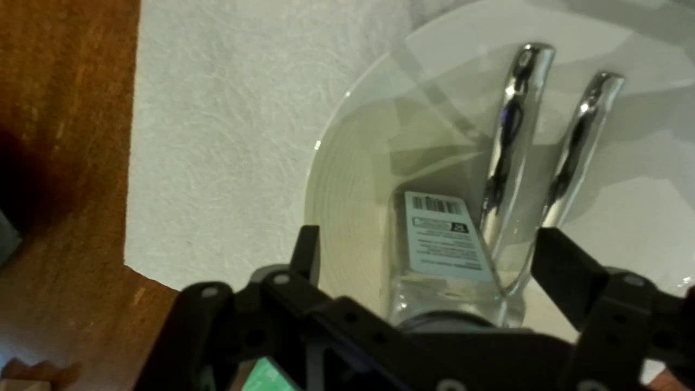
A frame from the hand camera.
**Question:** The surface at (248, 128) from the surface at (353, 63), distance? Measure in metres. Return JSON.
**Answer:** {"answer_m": 0.068}

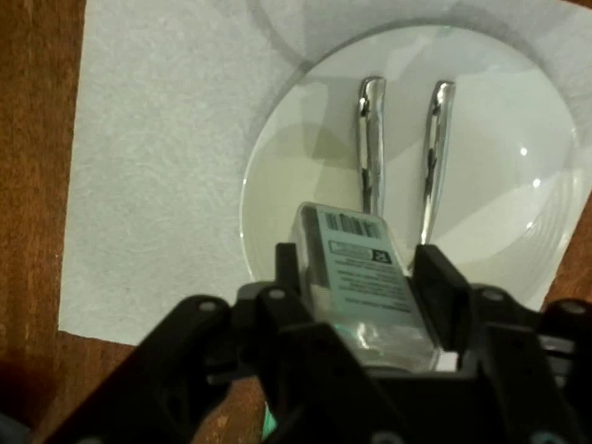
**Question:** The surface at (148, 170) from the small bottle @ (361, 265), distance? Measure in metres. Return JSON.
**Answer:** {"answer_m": 0.176}

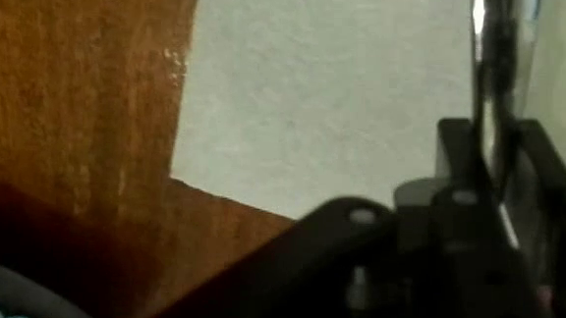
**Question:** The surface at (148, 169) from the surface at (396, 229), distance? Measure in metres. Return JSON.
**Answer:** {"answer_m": 0.201}

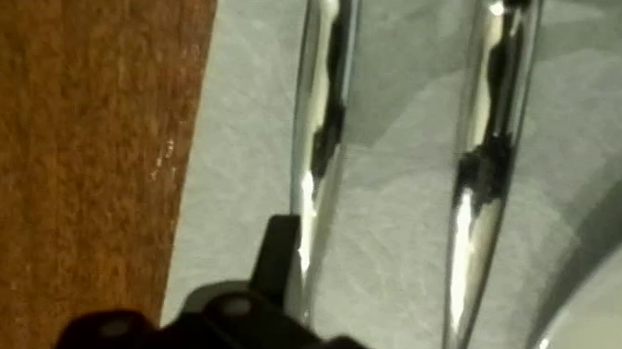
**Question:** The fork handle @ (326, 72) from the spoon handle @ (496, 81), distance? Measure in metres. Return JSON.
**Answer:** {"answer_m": 0.045}

